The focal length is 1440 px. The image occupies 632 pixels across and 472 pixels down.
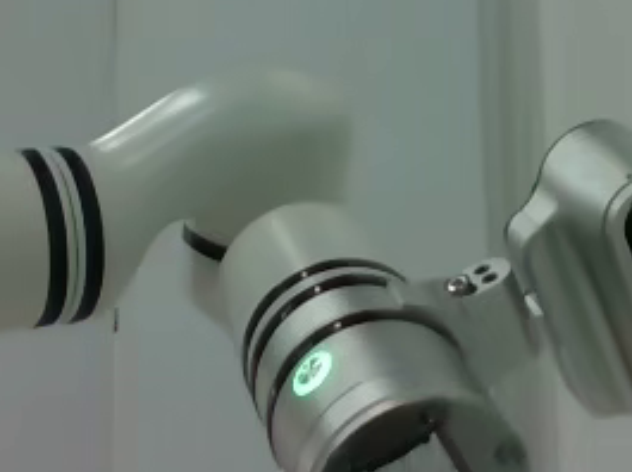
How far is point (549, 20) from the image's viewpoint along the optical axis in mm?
1280

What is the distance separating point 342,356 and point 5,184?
133 millimetres

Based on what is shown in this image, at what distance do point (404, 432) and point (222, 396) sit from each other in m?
1.053

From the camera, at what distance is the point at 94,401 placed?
140.9cm

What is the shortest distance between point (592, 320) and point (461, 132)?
99.2cm

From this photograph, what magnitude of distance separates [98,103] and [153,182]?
3.268ft

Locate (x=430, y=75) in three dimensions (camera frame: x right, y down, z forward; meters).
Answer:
(0.112, -0.158, 1.401)

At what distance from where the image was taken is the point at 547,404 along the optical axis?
130.1cm

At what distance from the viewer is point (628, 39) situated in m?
1.095

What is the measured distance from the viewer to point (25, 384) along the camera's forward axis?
1.412m

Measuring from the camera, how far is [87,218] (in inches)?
18.00

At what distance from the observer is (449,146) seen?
138.8 cm

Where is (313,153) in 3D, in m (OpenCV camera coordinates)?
(-0.001, -0.028, 0.484)

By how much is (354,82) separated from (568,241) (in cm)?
102.8

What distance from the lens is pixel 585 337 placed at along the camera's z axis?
1.350ft

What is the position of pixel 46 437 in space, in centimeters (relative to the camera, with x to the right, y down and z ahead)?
(-25.6, 19.1, 140.7)

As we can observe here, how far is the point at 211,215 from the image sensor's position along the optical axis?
0.478 meters

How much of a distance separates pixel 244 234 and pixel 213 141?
3.4 centimetres
